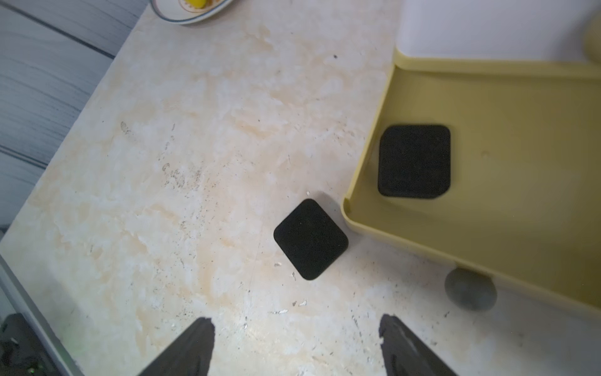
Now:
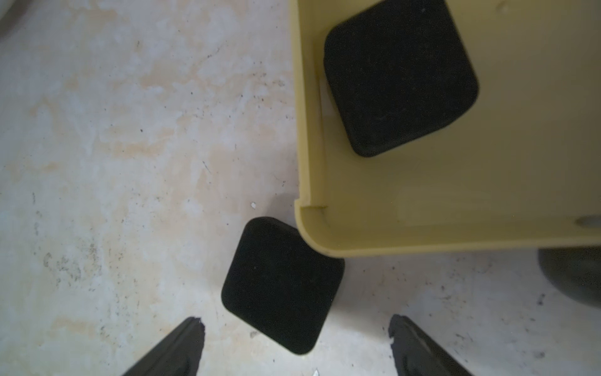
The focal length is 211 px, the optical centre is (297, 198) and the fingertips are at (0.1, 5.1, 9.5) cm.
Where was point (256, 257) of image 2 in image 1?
[302, 218]
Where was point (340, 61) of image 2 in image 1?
[388, 141]
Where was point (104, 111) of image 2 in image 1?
[240, 98]
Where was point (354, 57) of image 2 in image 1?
[397, 143]
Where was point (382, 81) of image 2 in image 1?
[405, 160]
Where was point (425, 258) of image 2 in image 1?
[393, 265]
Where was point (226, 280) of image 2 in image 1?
[280, 223]
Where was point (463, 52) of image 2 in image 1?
[449, 167]
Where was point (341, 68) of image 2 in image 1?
[388, 145]
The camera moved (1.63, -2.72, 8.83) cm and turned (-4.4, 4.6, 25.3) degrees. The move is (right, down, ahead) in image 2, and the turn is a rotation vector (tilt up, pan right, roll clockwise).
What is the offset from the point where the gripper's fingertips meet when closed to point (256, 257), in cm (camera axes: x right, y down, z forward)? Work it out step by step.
In image 1: (302, 218)
Lens distortion: small
Corrected for the turn = (302, 218) rotated by (4.4, -4.6, -25.3) degrees = (290, 202)
Shift in y = 202 - 257 = -55 px
Pixels from centre = 202 - 198 = 4 px
Depth = (focal length × move down - pixels from centre × move ahead) / shift = (211 × (-2.72) - 4 × 8.83) / (-55) = (-573.92 - 35.32) / (-55) = -609.24 / (-55) = 11.1 cm
Right of the camera ≈ -2.2 cm
Down from the camera ≈ 2.9 cm
From the fingertips = (right, down, depth) - fingertips = (-2.2, 2.9, 11.1) - (0.1, 5.1, 9.5) = (-2.3, -2.2, 1.6) cm
Would closing now pinch that exact spot? no
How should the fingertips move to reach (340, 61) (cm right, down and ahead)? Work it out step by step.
In image 1: (388, 141)
Lens distortion: small, but non-square pixels can throw off triangulation
Depth ≈ 10.9 cm
Right of the camera ≈ 2.2 cm
Down from the camera ≈ -6.6 cm
From the fingertips = (right, down, depth) - fingertips = (2.2, -6.6, 10.9) - (0.1, 5.1, 9.5) = (2.1, -11.7, 1.4) cm
Would closing now pinch that exact spot? no
